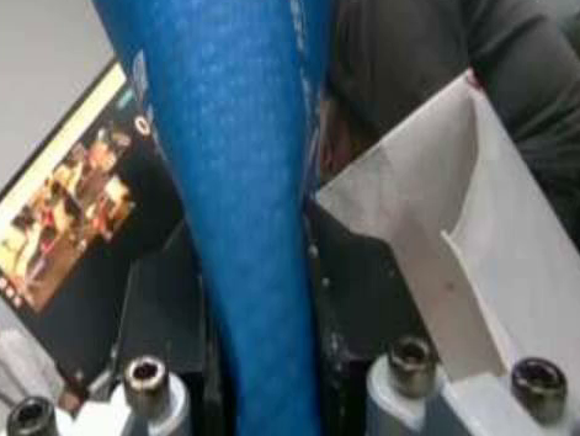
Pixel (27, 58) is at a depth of 3518 mm.
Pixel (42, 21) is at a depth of 3737 mm.
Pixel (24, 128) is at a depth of 3297 mm.
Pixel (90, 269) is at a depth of 1287 mm.
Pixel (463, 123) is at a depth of 283 mm.
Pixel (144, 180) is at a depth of 1317 mm.
